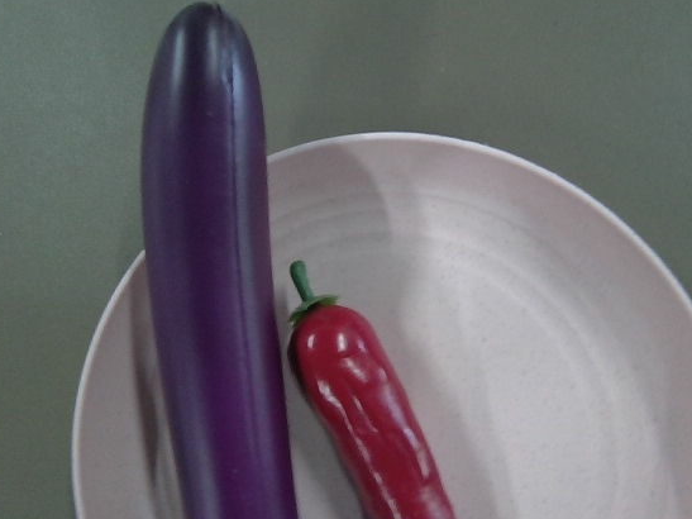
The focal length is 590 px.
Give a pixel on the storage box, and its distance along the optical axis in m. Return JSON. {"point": null, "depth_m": null}
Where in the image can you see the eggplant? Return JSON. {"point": [203, 289]}
